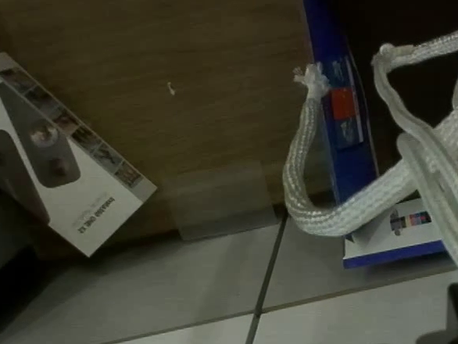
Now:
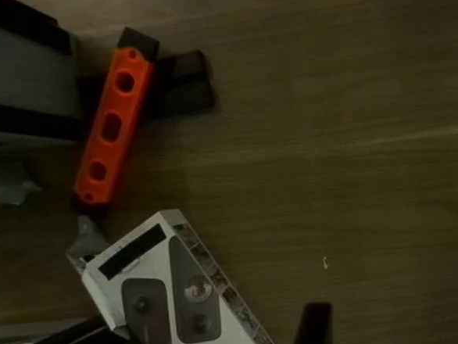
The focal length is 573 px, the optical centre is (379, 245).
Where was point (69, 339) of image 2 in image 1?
out of view
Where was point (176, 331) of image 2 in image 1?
[36, 177]
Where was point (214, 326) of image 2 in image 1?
[71, 168]
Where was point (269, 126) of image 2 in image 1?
out of view
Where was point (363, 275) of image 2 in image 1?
[212, 96]
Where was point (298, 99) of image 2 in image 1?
out of view
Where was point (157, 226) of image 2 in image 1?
out of view
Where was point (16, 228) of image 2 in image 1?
out of view
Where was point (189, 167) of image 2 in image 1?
[0, 4]
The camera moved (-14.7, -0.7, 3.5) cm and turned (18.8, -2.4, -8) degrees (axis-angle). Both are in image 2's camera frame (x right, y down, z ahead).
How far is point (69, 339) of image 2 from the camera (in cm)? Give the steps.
In image 1: out of view, so can't triangulate
Depth by eye ≈ 61.6 cm
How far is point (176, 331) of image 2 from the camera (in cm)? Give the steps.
In image 1: (36, 177)
Lens distortion: small
With the camera's turn undone = (36, 177) rotated by (-18.8, 2.4, 8) degrees = (67, 321)
Disparity in x = 67 - 176 = -109 px
Pixels from centre = 67 - 379 = -312 px
Depth = (focal length × move right - pixels from centre × move ahead) / disparity = (573 × (-14.7) - (-312) × 3.5) / (-109) = (-8423.1 - (-1092)) / (-109) = -7331.1 / (-109) = 67.3 cm
